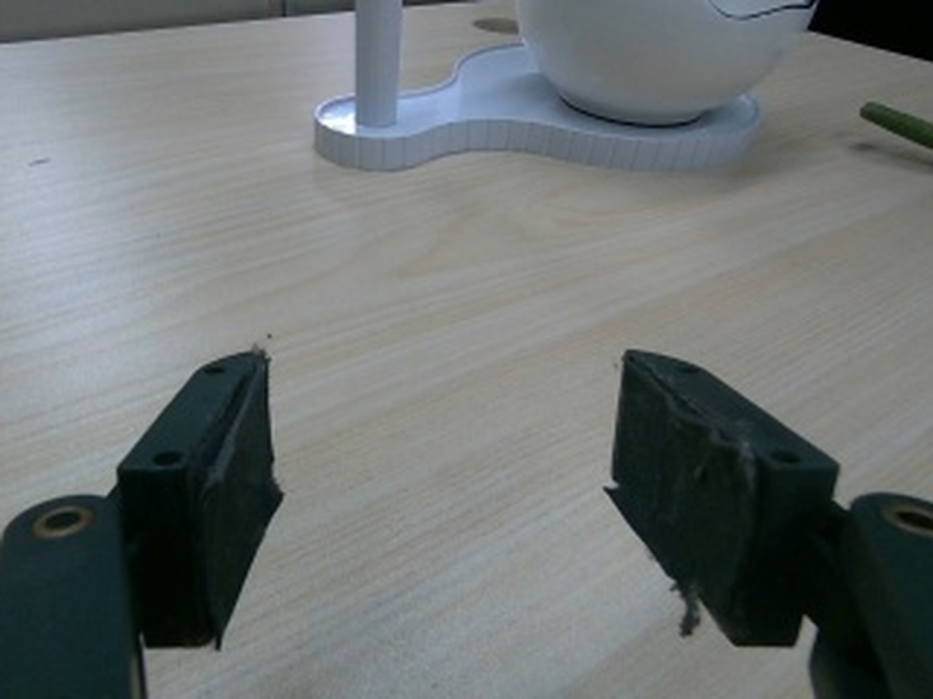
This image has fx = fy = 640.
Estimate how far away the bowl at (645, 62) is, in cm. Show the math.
Actual span ≈ 10.4 cm
Opposite edges: (537, 62), (777, 62)
Apparent span = 777 - 537 = 240 px
Depth = focal length · actual span / apparent span = 640 · 10.4 / 240 = 27.7 cm
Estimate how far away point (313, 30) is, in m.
0.468
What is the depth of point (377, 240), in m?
0.239
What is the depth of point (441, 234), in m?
0.246
